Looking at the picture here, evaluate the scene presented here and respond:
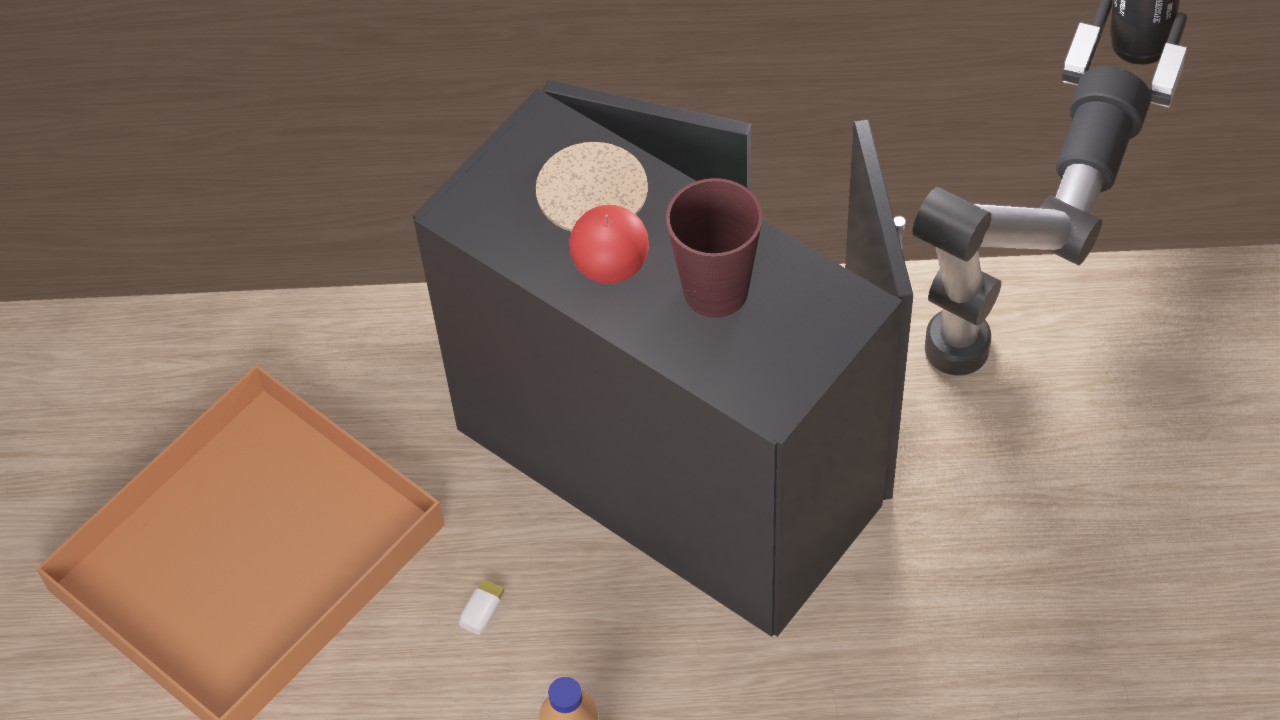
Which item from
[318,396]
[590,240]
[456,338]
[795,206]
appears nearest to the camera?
[590,240]

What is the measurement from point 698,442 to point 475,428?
394 mm

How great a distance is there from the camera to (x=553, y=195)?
6.969ft

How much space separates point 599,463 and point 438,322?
20.8 centimetres

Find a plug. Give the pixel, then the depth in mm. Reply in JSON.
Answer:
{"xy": [481, 607], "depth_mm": 2301}

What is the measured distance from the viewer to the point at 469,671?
228.3cm

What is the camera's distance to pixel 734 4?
3.970 m

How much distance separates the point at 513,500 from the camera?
238.5 centimetres

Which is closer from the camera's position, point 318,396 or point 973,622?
point 973,622

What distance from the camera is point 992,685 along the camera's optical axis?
225.2cm

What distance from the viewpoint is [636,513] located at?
2.284 meters

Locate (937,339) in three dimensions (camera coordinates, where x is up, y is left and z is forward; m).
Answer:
(0.021, -0.310, 2.428)

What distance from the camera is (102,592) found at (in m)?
2.344

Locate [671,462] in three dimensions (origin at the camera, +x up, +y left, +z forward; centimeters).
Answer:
(-9.4, -2.9, 214.1)

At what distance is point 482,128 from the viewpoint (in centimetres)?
384.7

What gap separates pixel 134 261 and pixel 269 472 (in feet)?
4.633

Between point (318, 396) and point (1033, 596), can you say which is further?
point (318, 396)

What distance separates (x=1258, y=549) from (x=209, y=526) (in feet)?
3.474

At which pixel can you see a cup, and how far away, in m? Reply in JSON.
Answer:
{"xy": [714, 230], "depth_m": 2.040}
